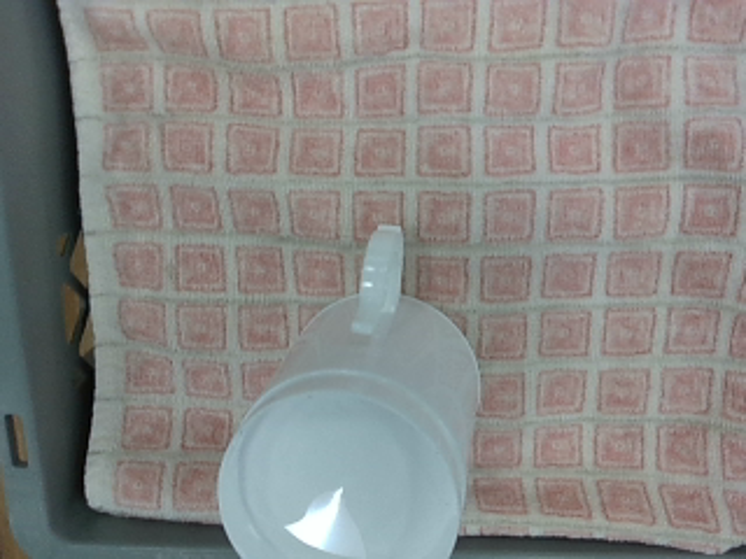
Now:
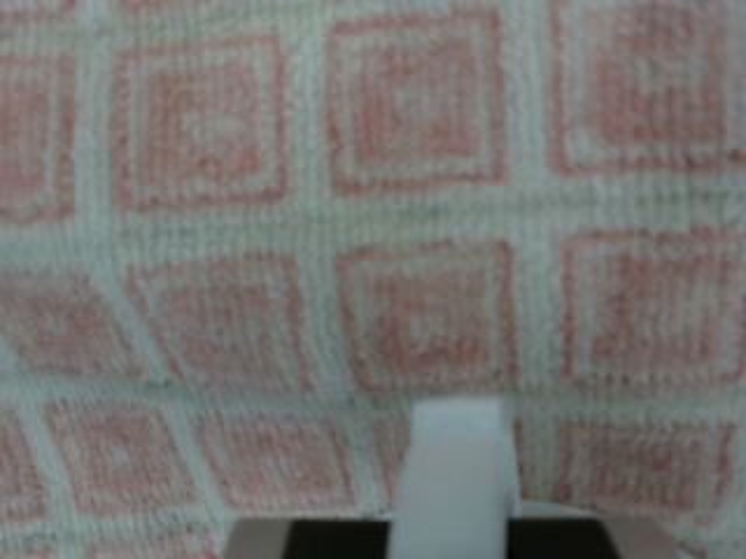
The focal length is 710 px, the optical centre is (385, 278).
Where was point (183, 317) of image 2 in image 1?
[301, 210]
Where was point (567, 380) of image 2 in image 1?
[418, 239]
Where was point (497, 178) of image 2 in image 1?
[402, 174]
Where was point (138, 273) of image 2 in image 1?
[292, 192]
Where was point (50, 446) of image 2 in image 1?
[234, 263]
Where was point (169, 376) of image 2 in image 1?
[289, 233]
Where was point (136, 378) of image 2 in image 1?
[277, 234]
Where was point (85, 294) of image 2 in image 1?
[270, 199]
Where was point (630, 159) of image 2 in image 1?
[437, 172]
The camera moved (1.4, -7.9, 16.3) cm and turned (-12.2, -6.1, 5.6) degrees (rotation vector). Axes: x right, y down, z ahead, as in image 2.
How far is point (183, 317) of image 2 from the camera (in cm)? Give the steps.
Match in image 1: (301, 210)
Lens distortion: small
Without the rotation = (301, 210) rotated by (12.2, 6.1, -5.6) degrees = (361, 58)
Shift in y = 58 - 317 = -259 px
Pixels from centre = 58 - 278 = -220 px
Depth = (focal length * move down - pixels from centre * move ahead) / shift = (710 * (-7.9) - (-220) * 16.3) / (-259) = (-5609 - (-3586)) / (-259) = -2023 / (-259) = 7.8 cm
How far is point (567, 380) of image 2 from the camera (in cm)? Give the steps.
Match in image 1: (418, 239)
Lens distortion: small
Without the rotation = (418, 239) rotated by (12.2, 6.1, -5.6) degrees = (485, 75)
Shift in y = 75 - 380 = -305 px
Pixels from centre = 75 - 278 = -203 px
Depth = (focal length * move down - pixels from centre * move ahead) / shift = (710 * (-7.9) - (-203) * 16.3) / (-305) = (-5609 - (-3308.9)) / (-305) = -2300.1 / (-305) = 7.5 cm
